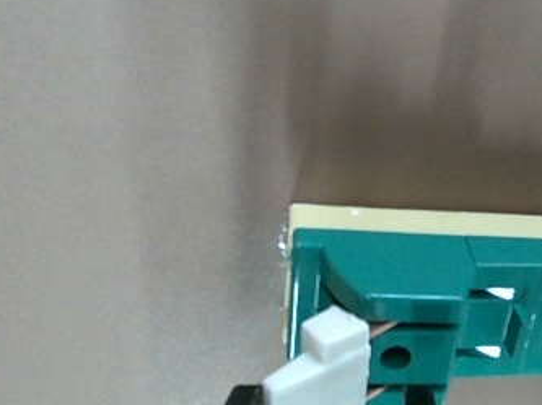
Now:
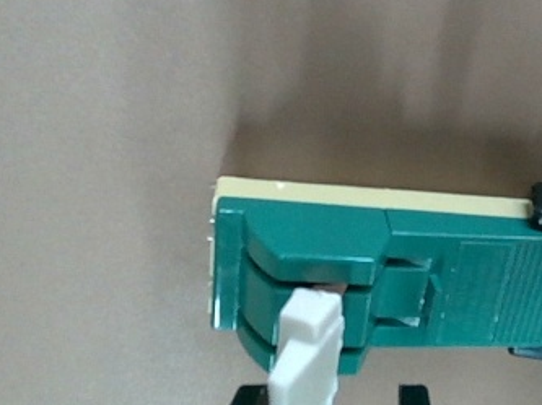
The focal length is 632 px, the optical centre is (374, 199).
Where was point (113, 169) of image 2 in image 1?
[179, 201]
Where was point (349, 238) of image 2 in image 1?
[433, 270]
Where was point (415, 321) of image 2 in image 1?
[497, 350]
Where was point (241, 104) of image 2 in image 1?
[311, 131]
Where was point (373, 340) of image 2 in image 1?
[455, 371]
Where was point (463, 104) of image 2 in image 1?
[541, 123]
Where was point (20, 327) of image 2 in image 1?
[85, 363]
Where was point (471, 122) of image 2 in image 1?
out of view
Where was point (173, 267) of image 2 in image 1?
[240, 299]
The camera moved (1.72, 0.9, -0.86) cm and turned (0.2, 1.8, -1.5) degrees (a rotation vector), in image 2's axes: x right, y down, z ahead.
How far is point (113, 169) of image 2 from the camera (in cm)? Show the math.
In image 1: (179, 201)
Lens distortion: small
Corrected for the turn = (179, 201) rotated by (-0.2, -1.8, 1.5) degrees = (157, 198)
Parallax in x = 157 - 113 = 44 px
Pixels from centre = 157 - 374 = -217 px
Depth = (focal length · move right - pixels from centre · move ahead) / parallax = (632 · 1.72 - (-217) · (-0.86)) / 44 = (1087.04 - 186.62) / 44 = 900.42 / 44 = 20.5 cm
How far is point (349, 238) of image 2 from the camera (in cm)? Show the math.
In image 1: (433, 270)
Lens distortion: small
Corrected for the turn = (433, 270) rotated by (-0.2, -1.8, 1.5) degrees = (411, 273)
Parallax in x = 411 - 349 = 62 px
Pixels from centre = 411 - 374 = 37 px
Depth = (focal length · move right - pixels from centre · move ahead) / parallax = (632 · 1.72 - 37 · (-0.86)) / 62 = (1087.04 - (-31.82)) / 62 = 1118.86 / 62 = 18.0 cm
